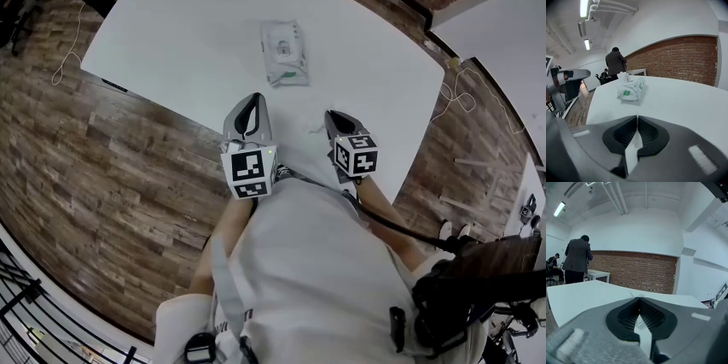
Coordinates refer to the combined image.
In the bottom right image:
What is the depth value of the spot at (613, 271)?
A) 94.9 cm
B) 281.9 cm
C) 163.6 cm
C)

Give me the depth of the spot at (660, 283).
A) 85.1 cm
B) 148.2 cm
B)

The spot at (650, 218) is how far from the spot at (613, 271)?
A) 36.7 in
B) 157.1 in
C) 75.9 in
C)

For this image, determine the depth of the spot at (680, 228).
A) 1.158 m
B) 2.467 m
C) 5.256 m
A)

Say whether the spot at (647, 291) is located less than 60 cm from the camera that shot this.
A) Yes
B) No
B)

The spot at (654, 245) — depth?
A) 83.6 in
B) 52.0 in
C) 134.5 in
B)

